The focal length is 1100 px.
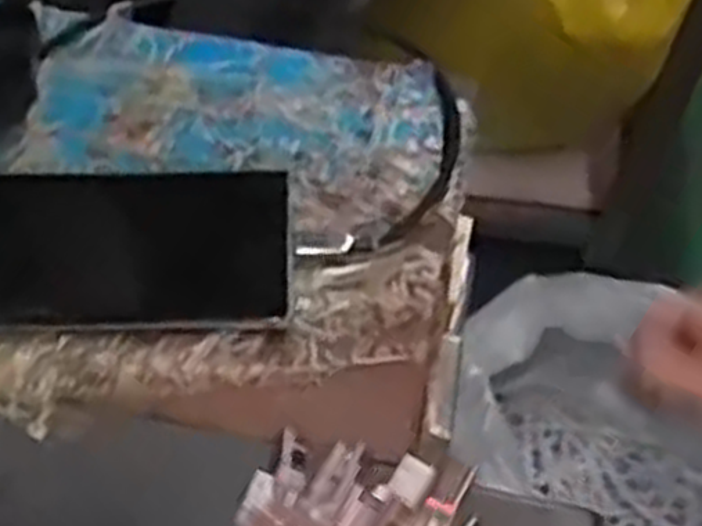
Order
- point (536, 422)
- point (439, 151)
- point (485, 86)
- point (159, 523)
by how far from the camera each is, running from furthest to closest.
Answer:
point (485, 86), point (536, 422), point (439, 151), point (159, 523)

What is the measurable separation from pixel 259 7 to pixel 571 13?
0.70 meters

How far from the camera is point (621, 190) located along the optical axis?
1.32m

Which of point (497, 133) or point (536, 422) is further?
point (497, 133)

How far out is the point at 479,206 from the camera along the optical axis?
134.5 cm

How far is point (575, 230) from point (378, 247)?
3.051ft

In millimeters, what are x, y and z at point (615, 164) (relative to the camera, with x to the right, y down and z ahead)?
(304, -113, 1295)

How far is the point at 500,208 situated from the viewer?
1341mm

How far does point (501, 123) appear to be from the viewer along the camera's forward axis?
1.28 m

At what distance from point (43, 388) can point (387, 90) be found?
20.0 cm

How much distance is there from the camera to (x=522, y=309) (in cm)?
88.2

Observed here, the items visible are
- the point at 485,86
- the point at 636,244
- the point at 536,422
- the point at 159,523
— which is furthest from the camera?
the point at 636,244

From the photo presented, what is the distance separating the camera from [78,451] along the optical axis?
0.42 metres

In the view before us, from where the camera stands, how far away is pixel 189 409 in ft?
1.38

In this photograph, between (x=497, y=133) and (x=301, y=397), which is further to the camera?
(x=497, y=133)

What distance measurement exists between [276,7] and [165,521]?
1.27 m

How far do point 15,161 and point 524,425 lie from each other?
2.412ft

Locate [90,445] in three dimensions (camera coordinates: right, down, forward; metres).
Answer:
(-0.100, 0.070, 0.417)

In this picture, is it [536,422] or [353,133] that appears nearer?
[353,133]

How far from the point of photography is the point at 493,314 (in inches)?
35.23

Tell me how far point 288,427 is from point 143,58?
7.59 inches

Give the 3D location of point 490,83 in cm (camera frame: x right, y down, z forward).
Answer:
(15.2, -19.4, 122.5)

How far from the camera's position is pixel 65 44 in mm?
510
